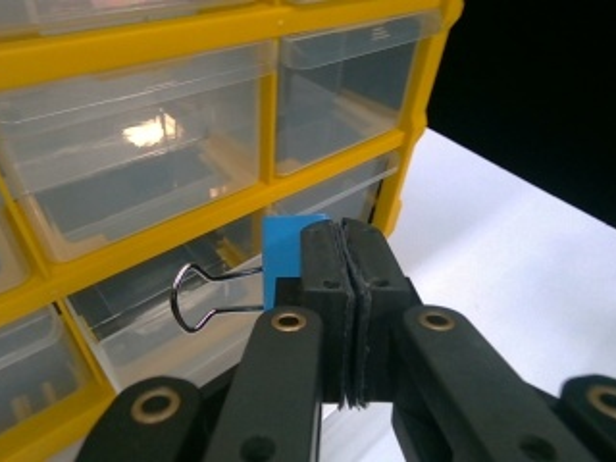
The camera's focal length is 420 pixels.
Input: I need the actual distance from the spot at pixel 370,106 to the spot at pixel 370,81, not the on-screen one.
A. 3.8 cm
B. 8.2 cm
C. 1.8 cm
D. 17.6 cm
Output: C
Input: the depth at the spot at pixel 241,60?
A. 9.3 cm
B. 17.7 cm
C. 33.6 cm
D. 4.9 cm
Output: B
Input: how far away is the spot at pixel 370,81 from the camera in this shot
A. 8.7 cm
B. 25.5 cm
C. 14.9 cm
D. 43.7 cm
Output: B
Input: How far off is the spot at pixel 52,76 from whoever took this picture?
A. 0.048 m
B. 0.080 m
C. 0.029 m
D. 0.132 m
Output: D
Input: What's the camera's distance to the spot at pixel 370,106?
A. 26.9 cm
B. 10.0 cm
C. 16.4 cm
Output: A
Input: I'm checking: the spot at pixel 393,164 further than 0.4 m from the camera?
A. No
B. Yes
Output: A
